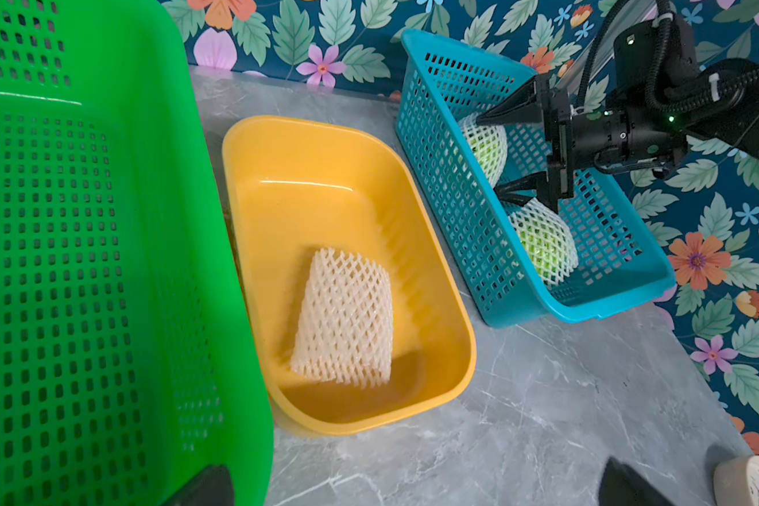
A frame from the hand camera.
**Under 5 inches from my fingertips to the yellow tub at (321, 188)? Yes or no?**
No

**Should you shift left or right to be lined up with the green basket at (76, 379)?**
The answer is left.

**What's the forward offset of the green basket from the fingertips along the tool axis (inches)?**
It's 4.2 inches.

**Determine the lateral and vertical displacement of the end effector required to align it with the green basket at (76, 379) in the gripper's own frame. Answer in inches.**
Move 7.8 inches to the left and 2.6 inches down.

